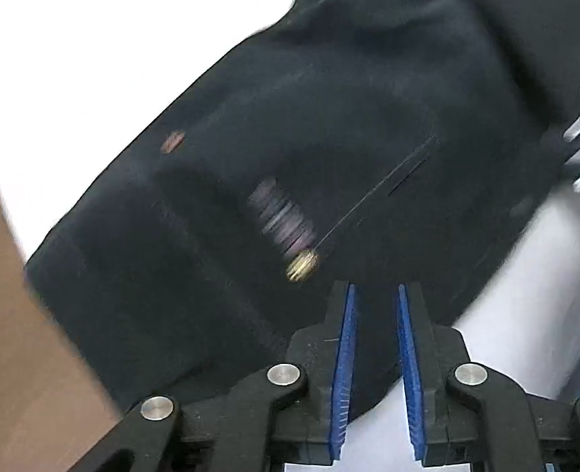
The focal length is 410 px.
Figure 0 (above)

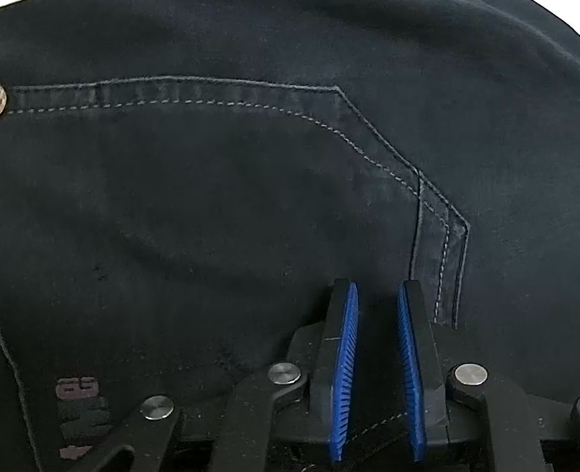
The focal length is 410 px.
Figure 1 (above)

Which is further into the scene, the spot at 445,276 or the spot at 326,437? the spot at 445,276
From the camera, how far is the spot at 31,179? 10.0 centimeters
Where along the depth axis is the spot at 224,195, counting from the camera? 11.6 centimeters
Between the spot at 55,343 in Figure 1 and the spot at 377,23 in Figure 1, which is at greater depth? the spot at 377,23 in Figure 1
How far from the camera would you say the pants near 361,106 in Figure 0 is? 26.2 centimeters
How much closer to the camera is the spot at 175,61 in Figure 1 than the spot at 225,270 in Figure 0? 12.4 centimeters
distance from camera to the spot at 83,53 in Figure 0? 35.5 centimeters
